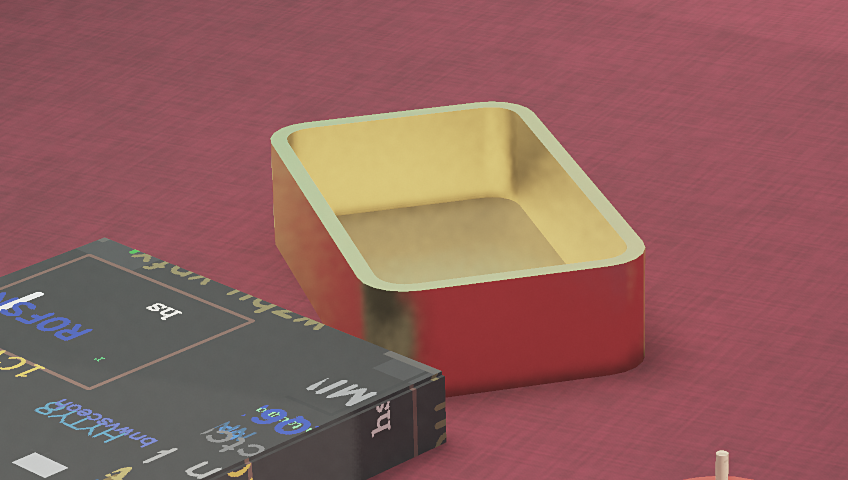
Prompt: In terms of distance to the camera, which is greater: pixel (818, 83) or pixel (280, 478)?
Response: Pixel (818, 83)

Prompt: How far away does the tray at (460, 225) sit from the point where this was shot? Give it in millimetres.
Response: 1004 mm

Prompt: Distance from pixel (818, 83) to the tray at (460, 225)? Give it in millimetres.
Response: 160 mm

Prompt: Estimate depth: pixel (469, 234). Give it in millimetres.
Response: 997 mm

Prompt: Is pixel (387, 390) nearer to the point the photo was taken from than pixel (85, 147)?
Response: Yes

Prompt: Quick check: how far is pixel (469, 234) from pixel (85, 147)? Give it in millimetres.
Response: 139 mm

